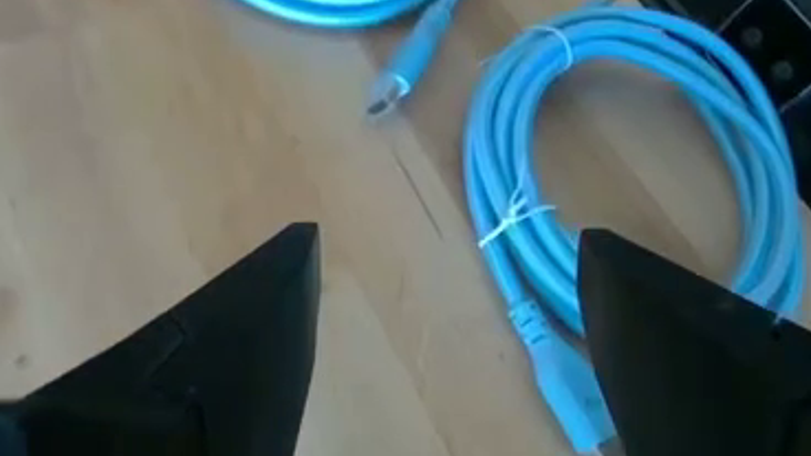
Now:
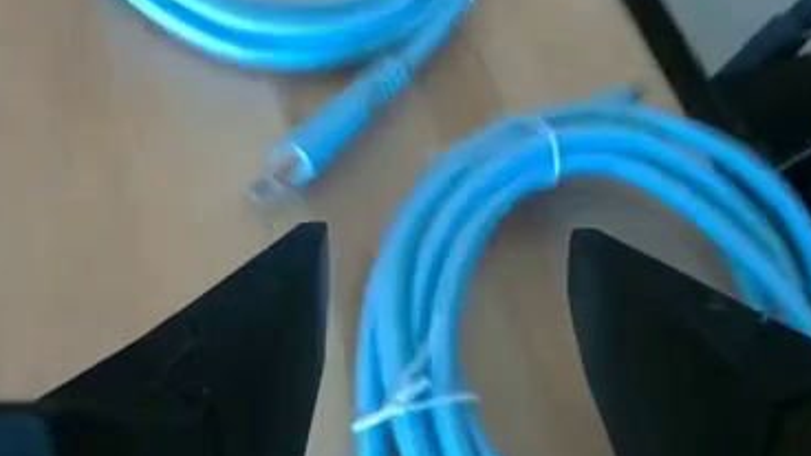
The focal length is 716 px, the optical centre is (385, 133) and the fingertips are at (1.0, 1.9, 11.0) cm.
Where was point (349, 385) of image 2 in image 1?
[467, 224]
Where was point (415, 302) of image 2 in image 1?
[501, 156]
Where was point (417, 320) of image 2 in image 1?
[506, 167]
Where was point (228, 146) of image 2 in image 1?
[337, 90]
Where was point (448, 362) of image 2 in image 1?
[534, 187]
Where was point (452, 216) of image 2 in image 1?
[513, 96]
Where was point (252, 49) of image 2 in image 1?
[336, 15]
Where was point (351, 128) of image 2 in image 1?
[427, 55]
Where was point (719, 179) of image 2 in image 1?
[677, 44]
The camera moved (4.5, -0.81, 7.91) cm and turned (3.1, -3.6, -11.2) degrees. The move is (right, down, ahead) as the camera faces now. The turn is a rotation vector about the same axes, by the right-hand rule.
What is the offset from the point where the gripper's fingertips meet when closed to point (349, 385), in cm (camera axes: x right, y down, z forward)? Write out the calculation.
In image 1: (467, 224)
Lens distortion: small
Corrected for the turn = (467, 224) rotated by (-3.1, 3.6, 11.2) degrees = (490, 283)
Disparity in x = 490 − 349 = 141 px
Pixels from centre = 490 − 385 = 105 px
Depth = (focal length × move right − pixels from centre × move ahead) / disparity = (716 × 4.5 − 105 × 7.91) / 141 = (3222 − 830.55) / 141 = 2391.45 / 141 = 17.0 cm
Right of the camera = (x − centre x) × depth / focal length = (349 − 385) × 17.0 / 716 = -0.9 cm
Down from the camera = (y − centre y) × depth / focal length = (385 − 133) × 17.0 / 716 = 6.0 cm
From the fingertips = (right, down, depth) − fingertips = (-0.9, 6.0, 17.0) − (1.0, 1.9, 11.0) = (-1.9, 4.1, 6.0) cm
Is that point where the fingertips would close? no
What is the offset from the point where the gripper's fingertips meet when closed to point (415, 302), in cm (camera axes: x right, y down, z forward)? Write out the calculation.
In image 1: (501, 156)
Lens distortion: small
Corrected for the turn = (501, 156) rotated by (-3.1, 3.6, 11.2) degrees = (537, 222)
Disparity in x = 537 − 415 = 122 px
Pixels from centre = 537 − 385 = 152 px
Depth = (focal length × move right − pixels from centre × move ahead) / disparity = (716 × 4.5 − 152 × 7.91) / 122 = (3222 − 1202.32) / 122 = 2019.68 / 122 = 16.6 cm
Right of the camera = (x − centre x) × depth / focal length = (415 − 385) × 16.6 / 716 = 0.7 cm
Down from the camera = (y − centre y) × depth / focal length = (302 − 133) × 16.6 / 716 = 3.9 cm
From the fingertips = (right, down, depth) − fingertips = (0.7, 3.9, 16.6) − (1.0, 1.9, 11.0) = (-0.3, 2.0, 5.6) cm
Is that point where the fingertips would close? no
